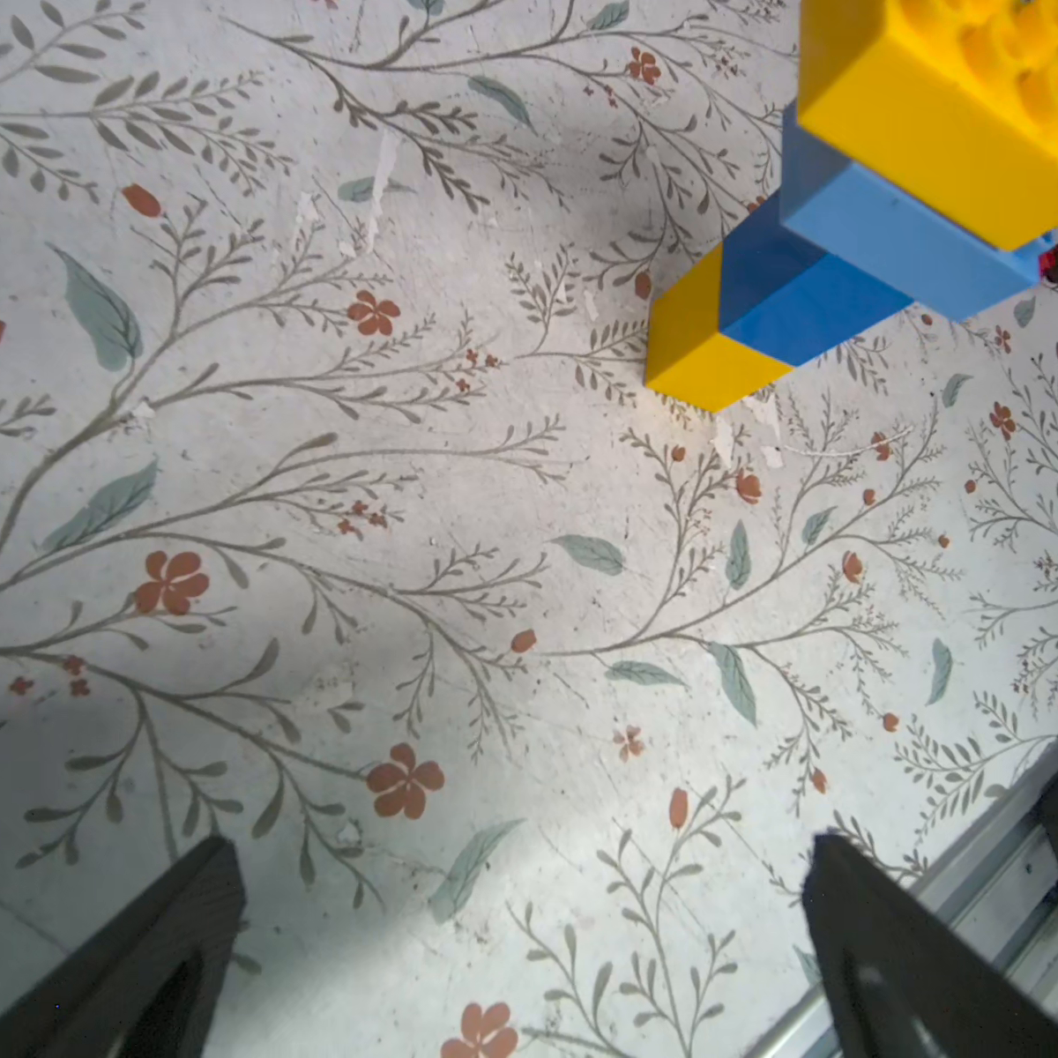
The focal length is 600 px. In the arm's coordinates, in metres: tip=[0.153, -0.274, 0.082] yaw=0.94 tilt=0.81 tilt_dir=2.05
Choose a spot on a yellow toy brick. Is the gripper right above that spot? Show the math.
Yellow toy brick: at (951, 93)
Going straight down, the gripper lands at: (410, 796)
Error right in the picture ≈ 0.061 m
Error up in the picture ≈ 0.120 m
Picture right, in the arm's axes = (cos(yaw), sin(yaw)) = (cos(0.94), sin(0.94)) = (0.590, 0.808)
Picture up, in the arm's axes = (-sin(yaw), cos(yaw)) = (-0.808, 0.590)
Move = error right × picture right + error up × picture up = 0.061 × (0.590, 0.808) + 0.120 × (-0.808, 0.590) = (-0.061, 0.120) m
Goal = tip + move = (0.153, -0.274) + (-0.061, 0.120) = (0.092, -0.154) m
Distance to move = √((-0.061)² + 0.120²) = 0.135 m
Lined up (within 0.02 m)? 0.135 ≥ 0.02, so no
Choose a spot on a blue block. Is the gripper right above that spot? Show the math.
Blue block: at (845, 207)
Going straight down, the gripper lands at: (410, 796)
Error right in the picture ≈ 0.069 m
Error up in the picture ≈ 0.121 m
Picture right, in the arm's axes = (cos(yaw), sin(yaw)) = (cos(0.94), sin(0.94)) = (0.590, 0.808)
Picture up, in the arm's axes = (-sin(yaw), cos(yaw)) = (-0.808, 0.590)
Move = error right × picture right + error up × picture up = 0.069 × (0.590, 0.808) + 0.121 × (-0.808, 0.590) = (-0.057, 0.127) m
Goal = tip + move = (0.153, -0.274) + (-0.057, 0.127) = (0.096, -0.147) m
Distance to move = √((-0.057)² + 0.127²) = 0.139 m
Lined up (within 0.02 m)? 0.139 ≥ 0.02, so no
